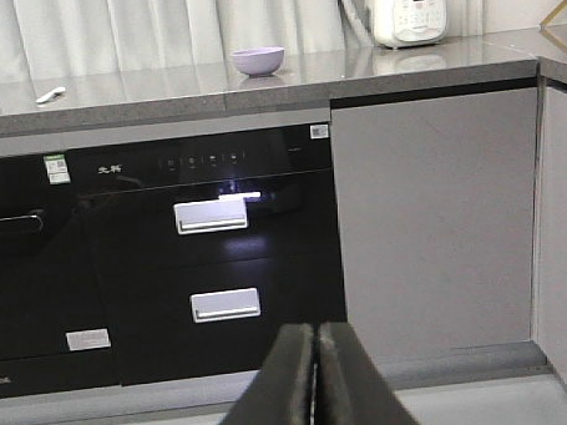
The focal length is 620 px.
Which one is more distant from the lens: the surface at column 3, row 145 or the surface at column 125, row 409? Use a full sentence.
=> Seen from the camera, of the surface at column 3, row 145 and the surface at column 125, row 409 the further one is the surface at column 125, row 409.
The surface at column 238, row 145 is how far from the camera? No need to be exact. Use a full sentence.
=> The camera is separated from the surface at column 238, row 145 by 1.4 m.
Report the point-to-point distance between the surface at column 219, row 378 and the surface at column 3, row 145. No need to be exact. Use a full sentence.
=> distance from the surface at column 219, row 378 to the surface at column 3, row 145 is roughly 0.8 m
